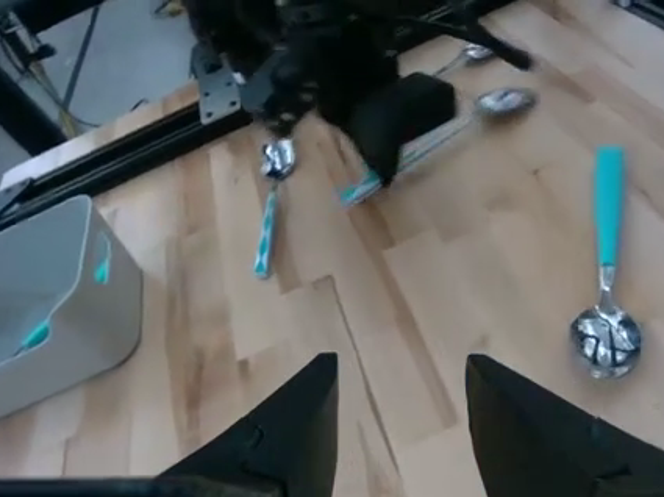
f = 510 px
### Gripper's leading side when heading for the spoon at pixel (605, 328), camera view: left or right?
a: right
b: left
a

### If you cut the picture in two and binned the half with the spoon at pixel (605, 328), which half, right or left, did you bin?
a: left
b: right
b

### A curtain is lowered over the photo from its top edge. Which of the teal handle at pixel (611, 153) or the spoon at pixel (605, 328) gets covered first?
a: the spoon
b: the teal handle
b

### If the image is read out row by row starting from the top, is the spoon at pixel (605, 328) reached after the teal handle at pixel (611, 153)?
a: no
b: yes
b

